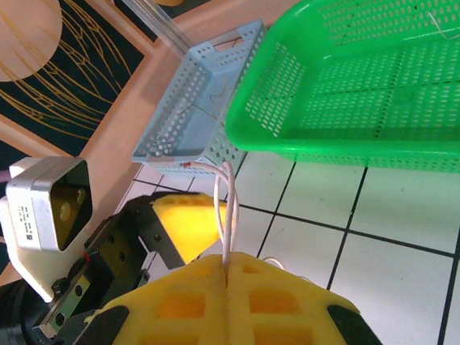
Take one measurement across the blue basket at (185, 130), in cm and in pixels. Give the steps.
Physical size ≈ 30.3 cm
Opposite edges: (179, 173), (255, 21)
Size in the image = sqrt((255 - 179)^2 + (173 - 21)^2) = 170 px
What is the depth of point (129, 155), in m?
0.80
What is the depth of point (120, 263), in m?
0.21
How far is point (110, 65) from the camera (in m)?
0.76
